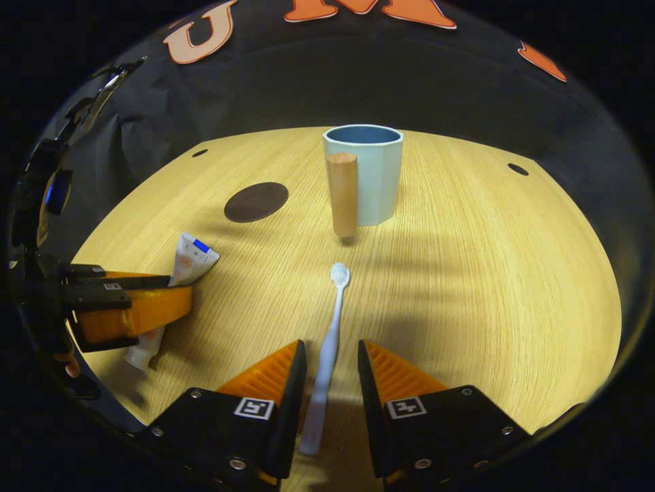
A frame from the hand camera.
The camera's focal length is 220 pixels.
> Compute the depth of the toothbrush at pixel 329,342 in camera coordinates.
Options: 0.216 metres | 0.312 metres | 0.149 metres
0.149 metres
> What's the distance to the pale cup at pixel 371,174 from the camera position?
Options: 0.190 metres | 0.111 metres | 0.325 metres | 0.065 metres
0.190 metres
> Tell me the distance from the viewpoint to the spot at pixel 317,262.
Options: 0.430 metres | 0.212 metres | 0.302 metres
0.212 metres
> Camera distance of the spot at pixel 184,370?
Options: 0.068 metres | 0.034 metres | 0.137 metres
0.137 metres
